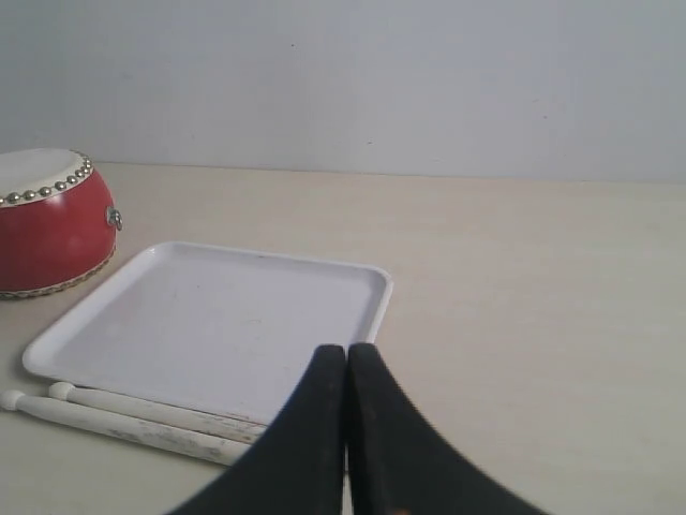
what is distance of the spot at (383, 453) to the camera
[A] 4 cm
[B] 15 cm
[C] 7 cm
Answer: C
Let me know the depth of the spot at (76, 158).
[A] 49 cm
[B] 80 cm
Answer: A
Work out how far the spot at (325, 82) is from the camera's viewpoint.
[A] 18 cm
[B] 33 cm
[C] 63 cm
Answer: C
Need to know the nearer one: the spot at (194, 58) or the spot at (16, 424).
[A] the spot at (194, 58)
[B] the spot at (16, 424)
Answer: B
